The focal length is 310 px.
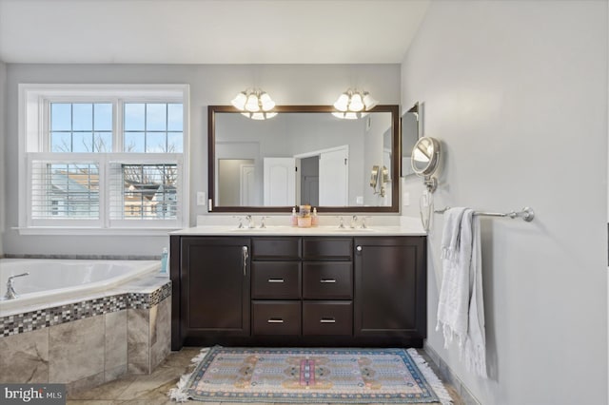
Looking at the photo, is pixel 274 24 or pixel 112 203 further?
pixel 112 203

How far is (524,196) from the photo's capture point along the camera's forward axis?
3.76ft

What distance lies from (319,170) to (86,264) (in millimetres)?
2132

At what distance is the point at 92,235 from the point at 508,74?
325cm

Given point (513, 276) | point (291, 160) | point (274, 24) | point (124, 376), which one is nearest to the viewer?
point (513, 276)

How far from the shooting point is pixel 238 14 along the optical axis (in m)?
2.11

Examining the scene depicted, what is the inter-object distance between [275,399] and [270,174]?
5.64 feet

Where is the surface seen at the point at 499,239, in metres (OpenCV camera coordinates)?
(0.83, 0.16, 1.31)

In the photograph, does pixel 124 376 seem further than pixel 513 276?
Yes

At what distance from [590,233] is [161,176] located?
2.90m

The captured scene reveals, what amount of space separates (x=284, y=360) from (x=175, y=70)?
8.42 feet

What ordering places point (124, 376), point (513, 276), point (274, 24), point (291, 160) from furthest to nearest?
point (291, 160)
point (274, 24)
point (124, 376)
point (513, 276)

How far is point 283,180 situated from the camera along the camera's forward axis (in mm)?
2742

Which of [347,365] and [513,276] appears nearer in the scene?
[513,276]

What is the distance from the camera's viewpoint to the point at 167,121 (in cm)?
287

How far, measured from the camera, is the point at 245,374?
1.85m

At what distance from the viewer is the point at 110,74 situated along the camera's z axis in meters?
2.75

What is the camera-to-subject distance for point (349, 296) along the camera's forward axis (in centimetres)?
217

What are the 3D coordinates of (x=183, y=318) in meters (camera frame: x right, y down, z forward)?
(-0.86, 0.82, 2.16)

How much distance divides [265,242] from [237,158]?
944 mm

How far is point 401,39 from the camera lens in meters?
2.38

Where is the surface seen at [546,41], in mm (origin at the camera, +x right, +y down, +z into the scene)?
(820, -546, 1034)

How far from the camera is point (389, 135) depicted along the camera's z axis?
2.73 meters
